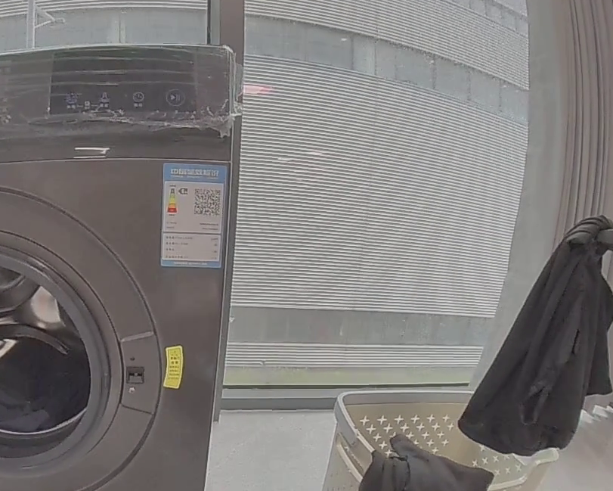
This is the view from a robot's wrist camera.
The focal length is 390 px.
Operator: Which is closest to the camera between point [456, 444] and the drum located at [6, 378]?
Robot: That's the drum located at [6, 378].
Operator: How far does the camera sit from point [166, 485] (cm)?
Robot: The depth is 43.9 centimeters.
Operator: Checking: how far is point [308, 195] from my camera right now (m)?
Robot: It's 1.274 meters away.
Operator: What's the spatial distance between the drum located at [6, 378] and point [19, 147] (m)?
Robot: About 0.419 meters, straight-line.
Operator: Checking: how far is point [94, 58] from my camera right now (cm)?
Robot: Maybe 35.9 centimeters.
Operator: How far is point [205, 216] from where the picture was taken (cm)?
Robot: Estimated at 41.4 centimeters.
